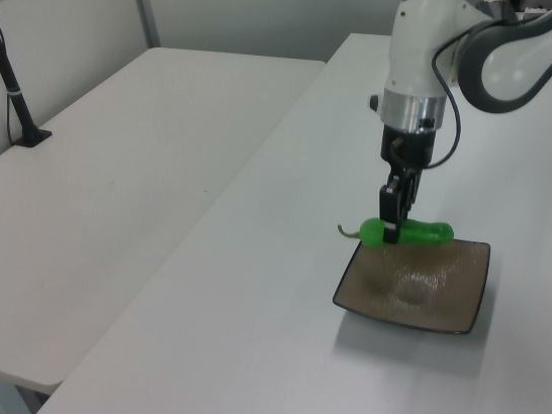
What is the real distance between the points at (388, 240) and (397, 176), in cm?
10.7
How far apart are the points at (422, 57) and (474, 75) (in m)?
0.093
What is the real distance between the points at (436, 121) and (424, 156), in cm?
5.2
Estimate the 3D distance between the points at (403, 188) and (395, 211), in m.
0.039
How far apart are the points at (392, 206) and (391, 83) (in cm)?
17.1
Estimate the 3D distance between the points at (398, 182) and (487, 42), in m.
0.233
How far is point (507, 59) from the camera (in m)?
0.714
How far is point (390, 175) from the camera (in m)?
0.877
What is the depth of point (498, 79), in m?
0.721
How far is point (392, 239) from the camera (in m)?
0.919
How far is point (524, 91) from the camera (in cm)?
73.1
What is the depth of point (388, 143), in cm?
87.0
